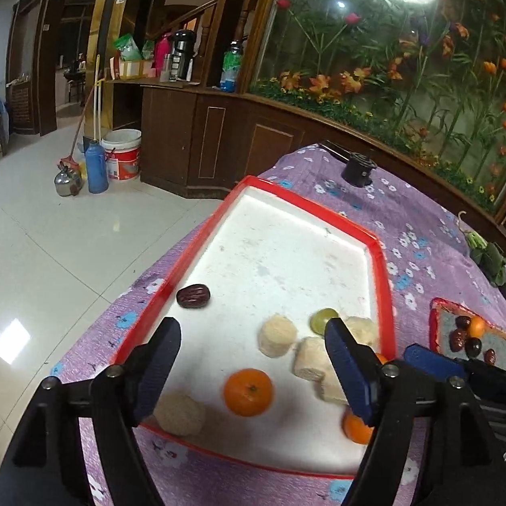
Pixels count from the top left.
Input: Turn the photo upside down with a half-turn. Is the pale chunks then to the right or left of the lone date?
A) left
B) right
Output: A
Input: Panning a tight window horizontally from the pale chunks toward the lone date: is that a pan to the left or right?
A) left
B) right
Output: A
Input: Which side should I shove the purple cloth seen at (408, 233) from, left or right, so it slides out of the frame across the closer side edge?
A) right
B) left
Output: B
